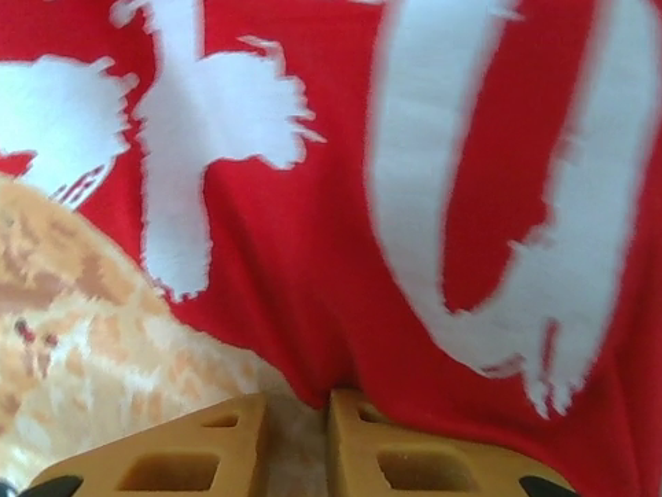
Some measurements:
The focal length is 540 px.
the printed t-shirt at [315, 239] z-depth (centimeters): 7.6
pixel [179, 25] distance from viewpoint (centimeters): 7.4
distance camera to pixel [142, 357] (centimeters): 8.3
